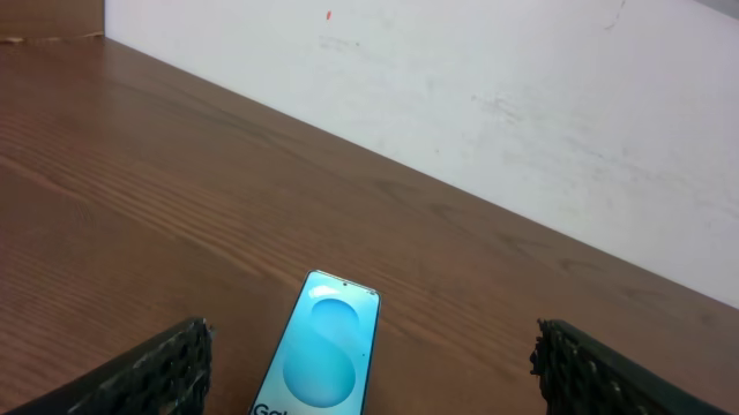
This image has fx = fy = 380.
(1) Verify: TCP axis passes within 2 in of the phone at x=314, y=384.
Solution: no
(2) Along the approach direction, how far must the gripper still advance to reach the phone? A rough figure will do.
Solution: around 4 in
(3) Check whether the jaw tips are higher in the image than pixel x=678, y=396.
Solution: yes
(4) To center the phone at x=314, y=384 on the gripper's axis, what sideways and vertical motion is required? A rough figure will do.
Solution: left 1 in; down 6 in
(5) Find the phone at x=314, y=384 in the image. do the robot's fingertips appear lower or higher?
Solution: higher
